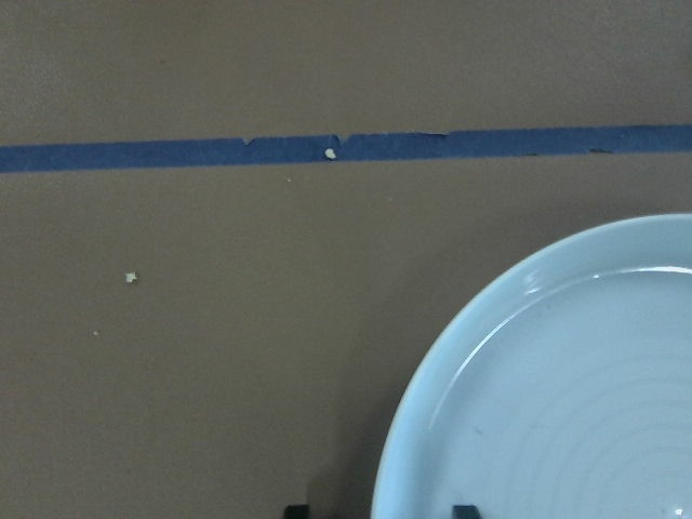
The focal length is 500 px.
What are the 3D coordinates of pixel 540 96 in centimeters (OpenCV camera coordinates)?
(6.7, -5.8, 17.5)

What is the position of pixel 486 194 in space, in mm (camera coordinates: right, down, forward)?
(47, -23, 170)

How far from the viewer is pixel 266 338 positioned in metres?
0.16

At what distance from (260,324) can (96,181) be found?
7.5 cm

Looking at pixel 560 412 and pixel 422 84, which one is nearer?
pixel 560 412

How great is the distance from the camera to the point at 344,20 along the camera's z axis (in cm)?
17.9

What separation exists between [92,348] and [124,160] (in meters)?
0.06

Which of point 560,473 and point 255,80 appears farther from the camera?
point 255,80

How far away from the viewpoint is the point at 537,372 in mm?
154

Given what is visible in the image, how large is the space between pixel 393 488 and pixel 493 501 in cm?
3.2

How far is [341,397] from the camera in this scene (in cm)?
16.1

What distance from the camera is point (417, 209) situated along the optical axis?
6.66 inches

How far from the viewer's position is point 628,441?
0.15 m

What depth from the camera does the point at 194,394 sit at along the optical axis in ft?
0.53

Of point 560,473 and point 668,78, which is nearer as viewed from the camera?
point 560,473

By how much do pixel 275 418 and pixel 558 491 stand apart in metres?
0.09

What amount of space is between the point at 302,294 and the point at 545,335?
0.08 metres

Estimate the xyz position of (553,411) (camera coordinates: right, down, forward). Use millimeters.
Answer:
(63, 45, 153)

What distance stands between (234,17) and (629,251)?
0.505 ft

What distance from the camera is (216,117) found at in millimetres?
174

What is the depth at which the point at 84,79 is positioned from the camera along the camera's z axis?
0.18m
